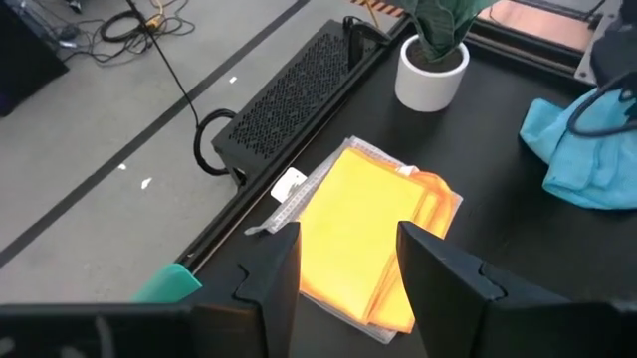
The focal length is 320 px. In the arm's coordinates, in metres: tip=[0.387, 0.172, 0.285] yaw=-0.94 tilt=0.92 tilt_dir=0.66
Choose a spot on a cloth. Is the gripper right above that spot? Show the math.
Cloth: pixel (591, 175)
Going straight down, the gripper lands at: (342, 339)
Offset right in the image ≈ 0.317 m
Offset up in the image ≈ 0.177 m
Image right, in the arm's axes = (cos(yaw), sin(yaw)) = (cos(-0.94), sin(-0.94)) = (0.590, -0.808)
Image up, in the arm's axes = (-sin(yaw), cos(yaw)) = (0.808, 0.590)
Move = offset right × image right + offset up × image up = 0.317 × (0.590, -0.808) + 0.177 × (0.808, 0.590) = (0.330, -0.152) m
Goal = tip + move = (0.387, 0.172) + (0.330, -0.152) = (0.717, 0.020) m
Distance to move = √(0.330² + (-0.152)²) = 0.363 m
Lined up (within 0.02 m)? 0.363 ≥ 0.02, so no
